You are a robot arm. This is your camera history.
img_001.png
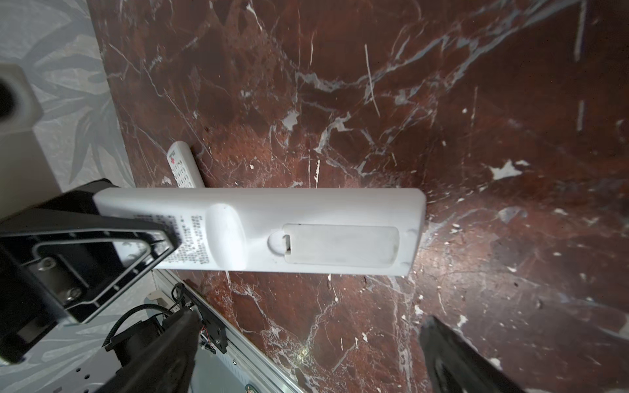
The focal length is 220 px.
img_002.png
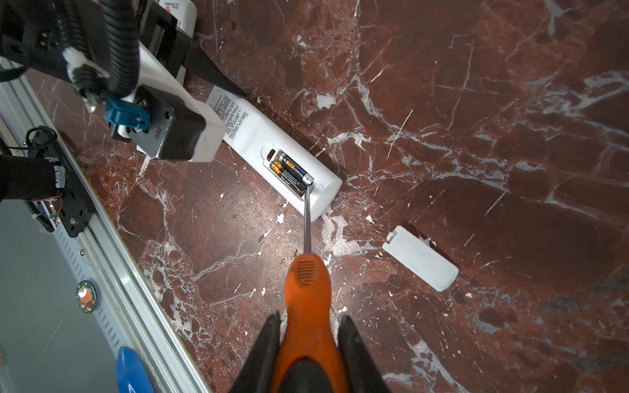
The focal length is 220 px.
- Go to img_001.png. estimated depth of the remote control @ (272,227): 115 millimetres
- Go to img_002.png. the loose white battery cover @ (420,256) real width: 25 millimetres
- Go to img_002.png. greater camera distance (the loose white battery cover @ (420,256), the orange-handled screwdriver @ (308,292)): The loose white battery cover
